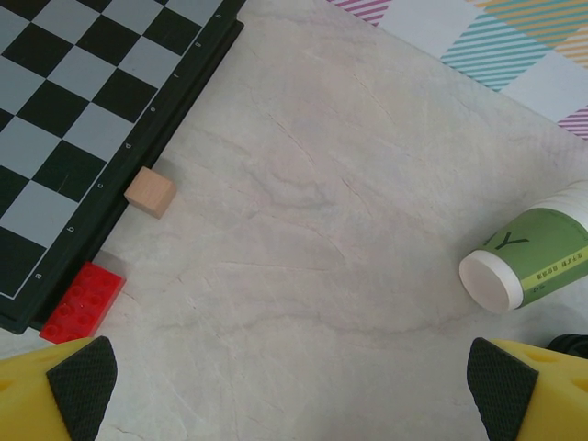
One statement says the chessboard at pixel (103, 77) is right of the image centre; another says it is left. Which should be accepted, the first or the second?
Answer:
the second
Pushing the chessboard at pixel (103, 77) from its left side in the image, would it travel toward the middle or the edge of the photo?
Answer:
the middle
